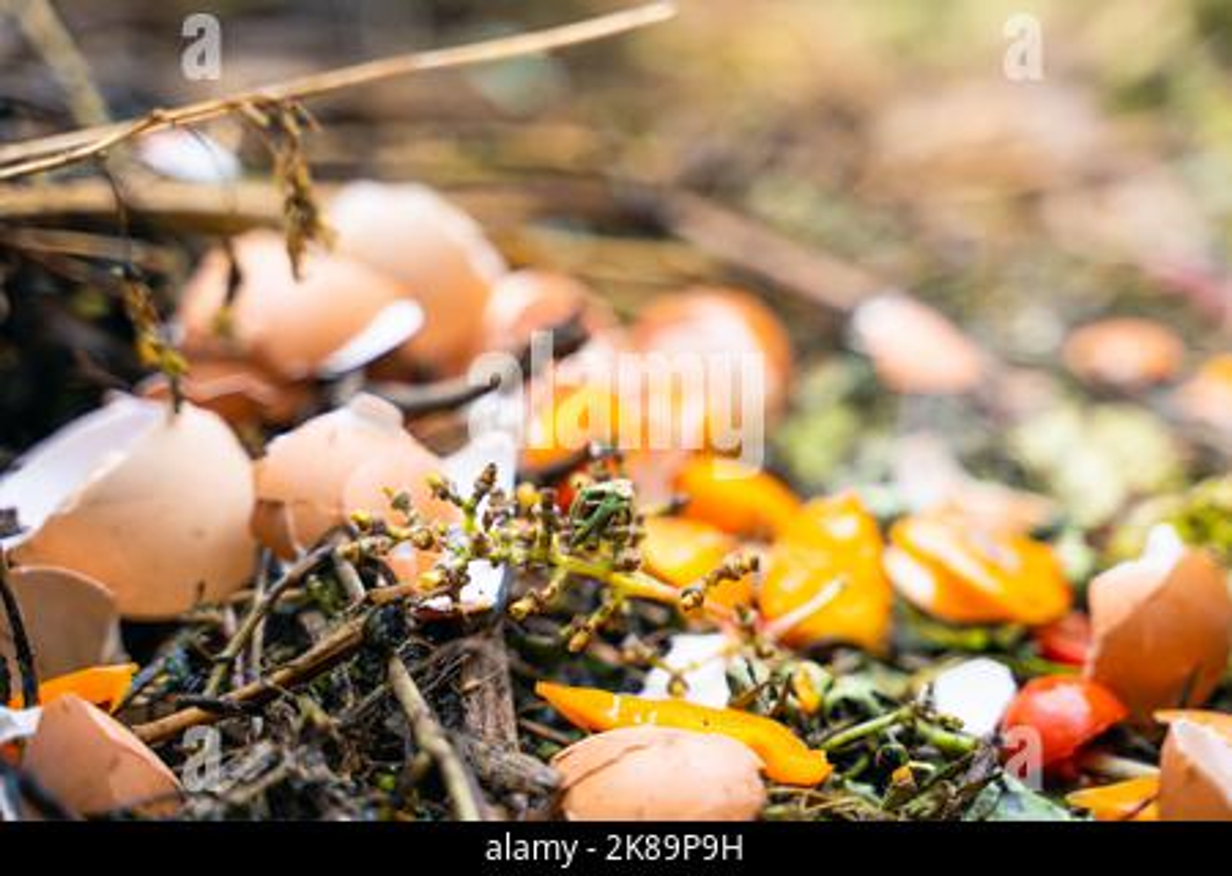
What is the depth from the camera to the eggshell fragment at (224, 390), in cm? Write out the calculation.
Opposite edges: (155, 377), (293, 419)
Real span across the view ≈ 3.2 cm
Apparent span = √((293 − 155)² + (419 − 377)²) = 144 px
Focal length ≈ 2510 px
Depth = focal length × real span ÷ apparent span = 2510 × 3.2 ÷ 144 = 55.8 cm
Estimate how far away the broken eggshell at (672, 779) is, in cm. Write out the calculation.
Opposite edges: (555, 772), (762, 772)
Real span across the view ≈ 3.7 cm
Apparent span = 762 − 555 = 207 px
Depth = focal length × real span ÷ apparent span = 2510 × 3.7 ÷ 207 = 44.9 cm
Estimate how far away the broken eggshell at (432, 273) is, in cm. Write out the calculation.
Opposite edges: (343, 186), (464, 369)
Real span across the view ≈ 5.3 cm
Apparent span = √((464 − 343)² + (369 − 186)²) = 219 px
Depth = focal length × real span ÷ apparent span = 2510 × 5.3 ÷ 219 = 60.7 cm
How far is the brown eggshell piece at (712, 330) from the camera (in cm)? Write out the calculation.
Opposite edges: (638, 312), (789, 389)
Real span across the view ≈ 4.3 cm
Apparent span = √((789 − 638)² + (389 − 312)²) = 169 px
Depth = focal length × real span ÷ apparent span = 2510 × 4.3 ÷ 169 = 63.9 cm
